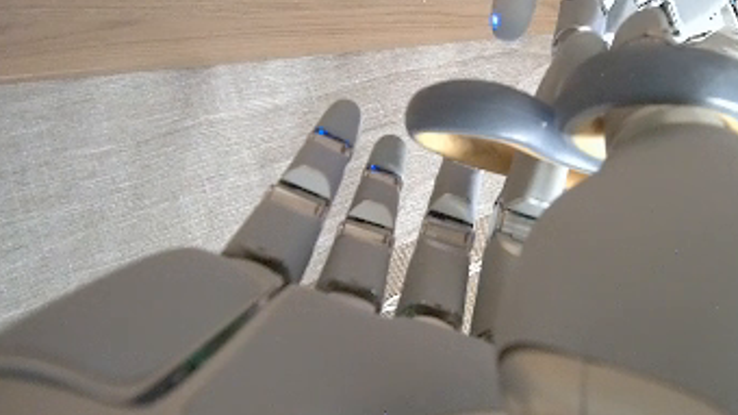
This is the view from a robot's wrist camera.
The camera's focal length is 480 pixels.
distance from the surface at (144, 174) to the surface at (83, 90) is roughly 8.9 cm
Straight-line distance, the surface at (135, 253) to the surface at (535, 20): 53.5 cm.
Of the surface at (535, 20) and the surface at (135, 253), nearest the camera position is the surface at (135, 253).
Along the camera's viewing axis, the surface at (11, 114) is 52.8 cm out.
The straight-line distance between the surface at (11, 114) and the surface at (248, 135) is 18.6 cm.
